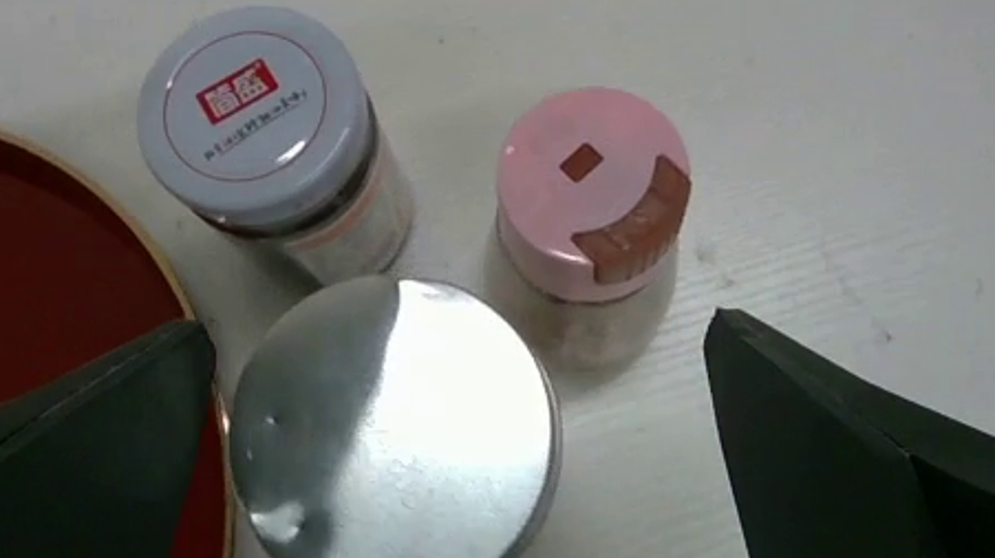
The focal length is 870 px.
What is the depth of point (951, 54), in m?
0.328
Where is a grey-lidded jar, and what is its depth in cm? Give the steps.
Position in the image: (257, 122)
Edges: (175, 195), (371, 110)
Span in pixels = sqrt((371 - 175)^2 + (195 - 110)^2) = 214 px
True span ≈ 5.6 cm
Depth = focal length * true span / span in pixels = 870 * 5.6 / 214 = 22.8 cm
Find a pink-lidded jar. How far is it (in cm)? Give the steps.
Position in the image: (596, 170)
Edges: (497, 218), (675, 237)
Span in pixels = sqrt((675 - 497)^2 + (237 - 218)^2) = 179 px
True span ≈ 4.2 cm
Depth = focal length * true span / span in pixels = 870 * 4.2 / 179 = 20.4 cm
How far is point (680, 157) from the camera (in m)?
0.209
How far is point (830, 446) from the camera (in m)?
0.095
